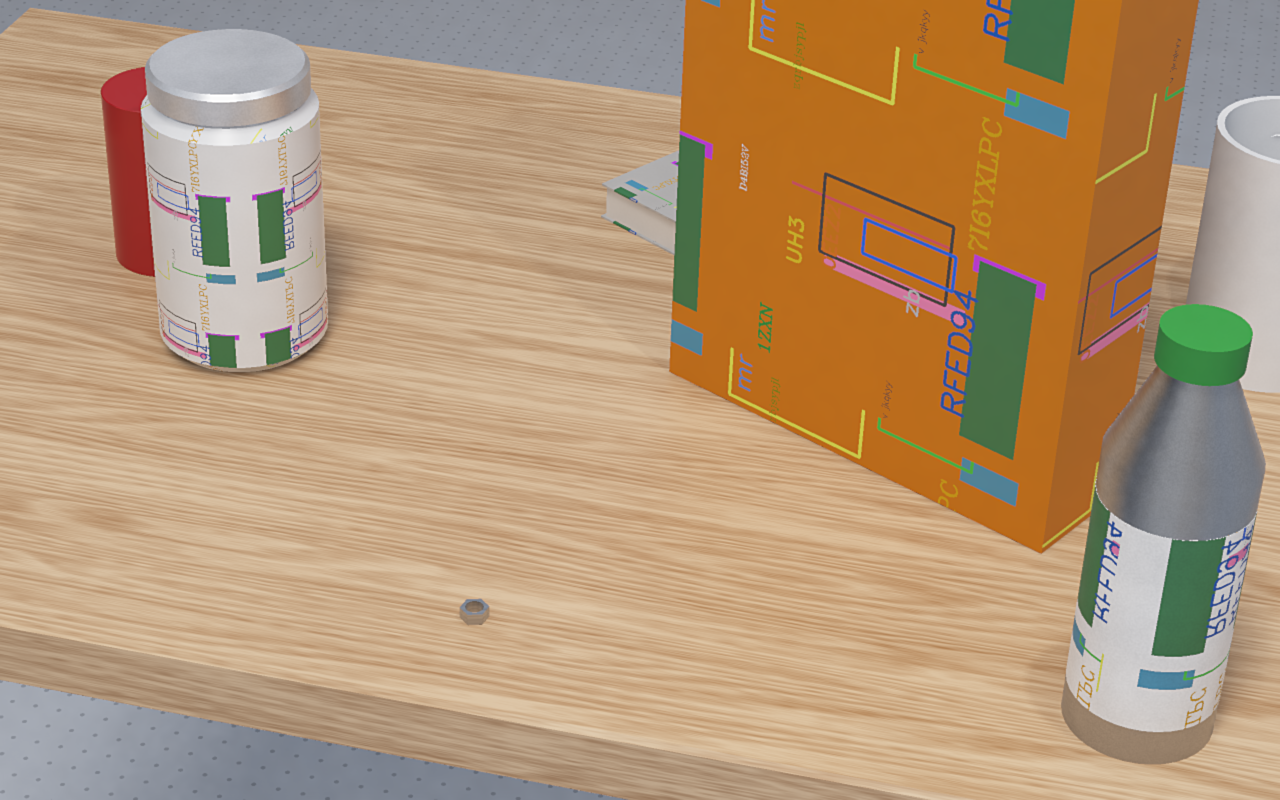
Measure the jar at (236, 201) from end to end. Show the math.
True size ≈ 14.4 cm
Endpoints: (224, 29), (248, 371)
Size in pixels = √((248 - 224)² + (371 - 29)²) = 343 px
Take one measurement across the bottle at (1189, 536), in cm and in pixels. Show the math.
True size ≈ 5.3 cm
Endpoints: (1090, 520), (1249, 547)
Size in pixels = √((1249 - 1090)² + (547 - 520)²) = 161 px
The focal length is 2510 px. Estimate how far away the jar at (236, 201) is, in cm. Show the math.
Distance = focal length × true size / size in pixels = 2510 × 14.4 / 343 = 105.4 cm
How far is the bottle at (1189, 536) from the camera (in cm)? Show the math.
Distance = focal length × true size / size in pixels = 2510 × 5.3 / 161 = 82.6 cm
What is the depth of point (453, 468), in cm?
102.2
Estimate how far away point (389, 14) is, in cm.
360.5
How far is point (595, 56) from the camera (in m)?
3.508
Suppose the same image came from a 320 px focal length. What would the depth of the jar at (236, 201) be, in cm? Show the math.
Distance = focal length × true size / size in pixels = 320 × 14.4 / 343 = 13.4 cm
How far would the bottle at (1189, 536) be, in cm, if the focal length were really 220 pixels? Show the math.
Distance = focal length × true size / size in pixels = 220 × 5.3 / 161 = 7.2 cm
